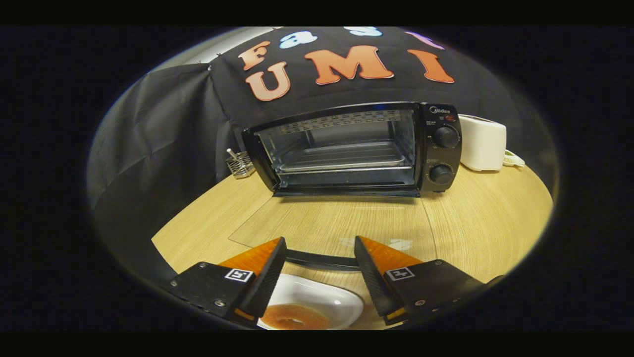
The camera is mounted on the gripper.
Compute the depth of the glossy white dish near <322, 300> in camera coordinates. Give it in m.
Its depth is about 0.130 metres.
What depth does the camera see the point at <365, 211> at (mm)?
It's 272 millimetres away.
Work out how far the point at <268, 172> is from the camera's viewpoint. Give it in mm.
Around 354 millimetres.
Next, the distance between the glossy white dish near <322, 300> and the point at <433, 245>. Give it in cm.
It's about 16.7 centimetres.
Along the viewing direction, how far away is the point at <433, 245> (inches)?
Estimated at 6.4 inches.
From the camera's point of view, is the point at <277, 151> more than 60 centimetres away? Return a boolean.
False
